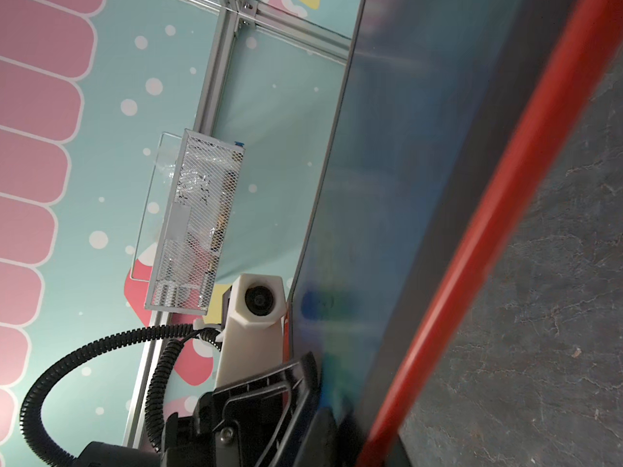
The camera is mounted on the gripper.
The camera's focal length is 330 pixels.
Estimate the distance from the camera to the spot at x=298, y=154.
26.3 in
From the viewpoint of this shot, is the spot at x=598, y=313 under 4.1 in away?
no
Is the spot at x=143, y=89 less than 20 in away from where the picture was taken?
no
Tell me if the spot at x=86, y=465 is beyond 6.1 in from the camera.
yes
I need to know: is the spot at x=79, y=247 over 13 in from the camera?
yes
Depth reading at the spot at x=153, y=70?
25.5 in
